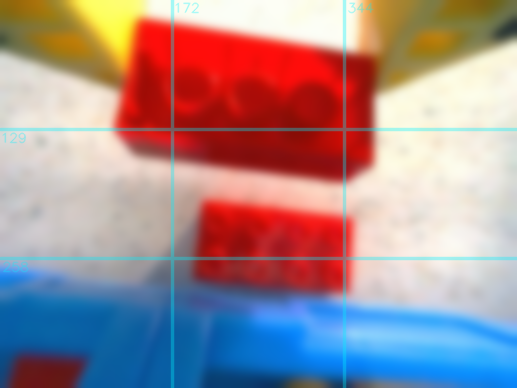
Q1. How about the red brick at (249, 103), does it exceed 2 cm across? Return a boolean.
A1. True

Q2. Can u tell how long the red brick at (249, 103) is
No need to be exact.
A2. Around 6 cm.

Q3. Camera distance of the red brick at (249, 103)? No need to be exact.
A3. Around 8 cm.

